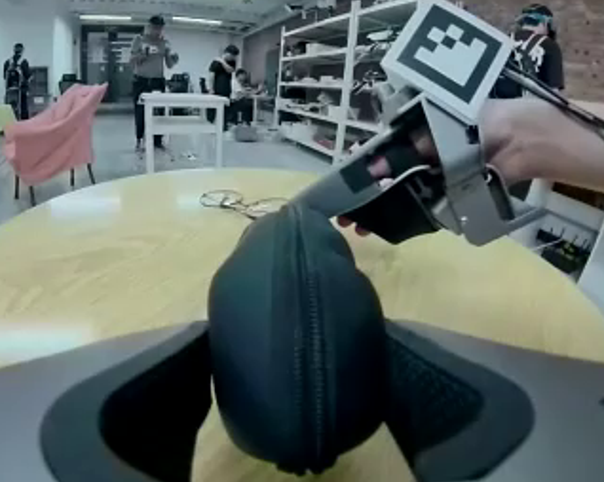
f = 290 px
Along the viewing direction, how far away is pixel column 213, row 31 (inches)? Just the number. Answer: 184.2
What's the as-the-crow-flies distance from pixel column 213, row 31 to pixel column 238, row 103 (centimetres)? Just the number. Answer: 167.7
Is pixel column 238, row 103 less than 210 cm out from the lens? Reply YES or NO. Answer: NO
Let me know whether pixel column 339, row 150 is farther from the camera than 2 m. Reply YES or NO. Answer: YES
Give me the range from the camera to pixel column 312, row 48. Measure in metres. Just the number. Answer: 3.387
